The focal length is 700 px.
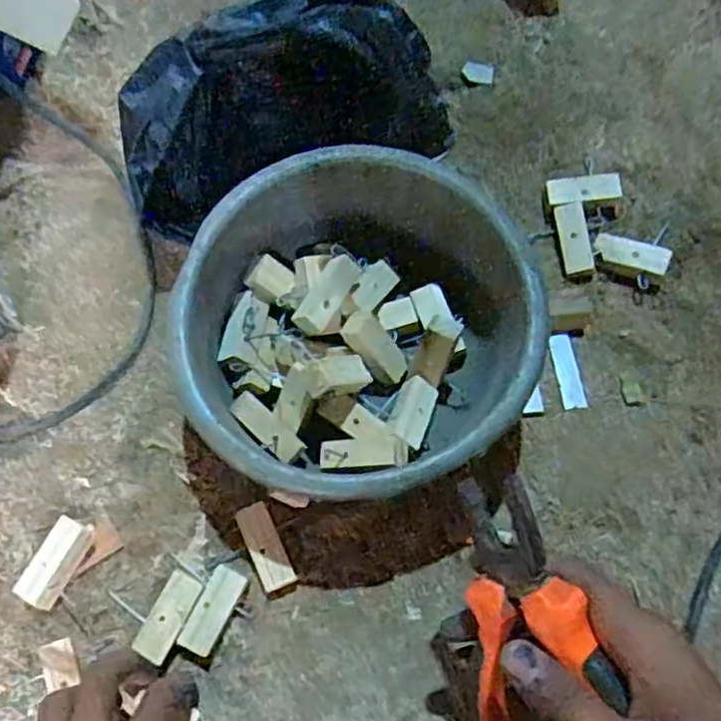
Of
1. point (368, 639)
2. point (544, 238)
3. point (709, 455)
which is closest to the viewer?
point (368, 639)

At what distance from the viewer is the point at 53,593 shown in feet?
1.346

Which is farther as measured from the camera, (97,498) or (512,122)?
(512,122)

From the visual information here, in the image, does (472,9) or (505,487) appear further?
(472,9)

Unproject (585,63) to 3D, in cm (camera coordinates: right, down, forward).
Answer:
(17.1, -22.6, 54.4)

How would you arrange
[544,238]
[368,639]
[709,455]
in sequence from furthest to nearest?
[544,238], [709,455], [368,639]

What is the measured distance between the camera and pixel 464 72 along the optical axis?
0.528m

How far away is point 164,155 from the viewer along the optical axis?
44.3cm

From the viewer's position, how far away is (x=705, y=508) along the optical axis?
1.465ft

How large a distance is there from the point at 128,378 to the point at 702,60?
48.0 cm

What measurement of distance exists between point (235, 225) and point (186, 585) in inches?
8.65

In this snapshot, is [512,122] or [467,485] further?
[512,122]

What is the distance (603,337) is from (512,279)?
0.116 m

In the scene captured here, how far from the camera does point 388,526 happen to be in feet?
1.452

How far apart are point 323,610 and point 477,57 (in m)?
0.420

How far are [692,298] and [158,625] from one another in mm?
421

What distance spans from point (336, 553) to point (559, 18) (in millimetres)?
438

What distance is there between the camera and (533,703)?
288 mm

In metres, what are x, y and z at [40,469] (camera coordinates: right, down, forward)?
(-0.208, 0.071, 0.444)

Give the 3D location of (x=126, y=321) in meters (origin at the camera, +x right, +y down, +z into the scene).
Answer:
(-0.164, -0.027, 0.483)

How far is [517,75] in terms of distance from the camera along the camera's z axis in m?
0.538

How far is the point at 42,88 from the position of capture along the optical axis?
0.535 metres

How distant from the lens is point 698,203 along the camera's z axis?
1.692 ft
